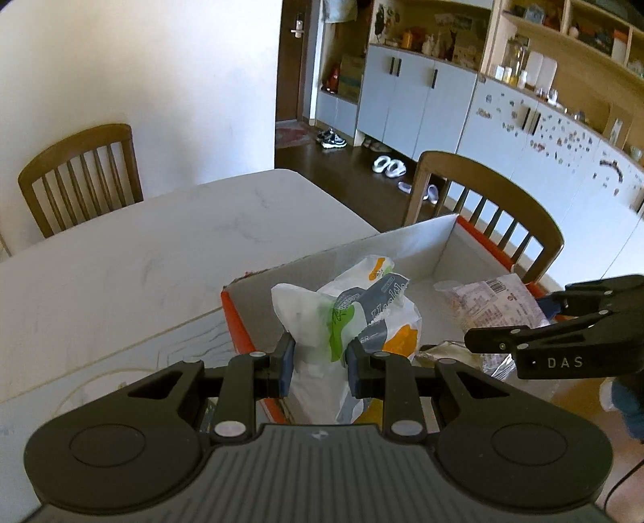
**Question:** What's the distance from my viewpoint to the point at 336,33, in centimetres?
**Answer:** 223.4

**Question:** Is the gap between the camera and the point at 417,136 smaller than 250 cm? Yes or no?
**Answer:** Yes

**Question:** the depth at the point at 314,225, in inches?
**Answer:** 18.2

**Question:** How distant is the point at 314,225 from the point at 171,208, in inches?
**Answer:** 9.8

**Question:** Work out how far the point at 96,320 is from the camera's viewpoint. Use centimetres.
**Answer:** 29.7

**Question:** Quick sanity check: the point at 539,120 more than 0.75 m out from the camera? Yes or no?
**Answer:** Yes

